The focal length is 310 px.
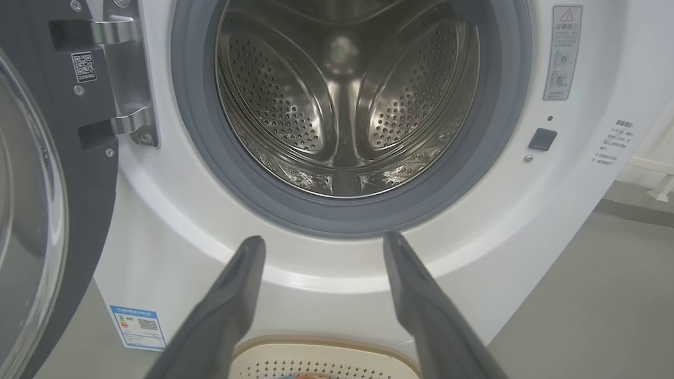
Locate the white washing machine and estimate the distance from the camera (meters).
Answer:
(563, 176), 0.313 meters

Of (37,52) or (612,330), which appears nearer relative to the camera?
(37,52)

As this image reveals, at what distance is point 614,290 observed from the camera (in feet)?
2.650

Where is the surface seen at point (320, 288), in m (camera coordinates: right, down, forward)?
(-0.022, 0.128, 0.399)

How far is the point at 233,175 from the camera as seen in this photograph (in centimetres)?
31.9

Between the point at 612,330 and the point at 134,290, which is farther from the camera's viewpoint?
the point at 612,330

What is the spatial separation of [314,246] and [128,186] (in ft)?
0.691

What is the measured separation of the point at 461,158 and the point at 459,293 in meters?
0.190

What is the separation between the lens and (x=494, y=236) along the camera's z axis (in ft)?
1.182

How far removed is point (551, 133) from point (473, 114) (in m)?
0.075

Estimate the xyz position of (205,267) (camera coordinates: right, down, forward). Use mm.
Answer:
(-158, 94, 367)

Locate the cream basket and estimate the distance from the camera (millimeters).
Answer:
(308,356), 434 millimeters

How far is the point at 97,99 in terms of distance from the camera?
223mm

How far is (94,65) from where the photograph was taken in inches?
8.39

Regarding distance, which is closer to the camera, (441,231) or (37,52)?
(37,52)

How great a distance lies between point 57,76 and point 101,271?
0.285m

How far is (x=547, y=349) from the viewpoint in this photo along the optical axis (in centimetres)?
62.7

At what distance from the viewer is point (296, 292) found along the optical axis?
39.8 centimetres

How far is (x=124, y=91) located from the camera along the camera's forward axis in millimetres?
248
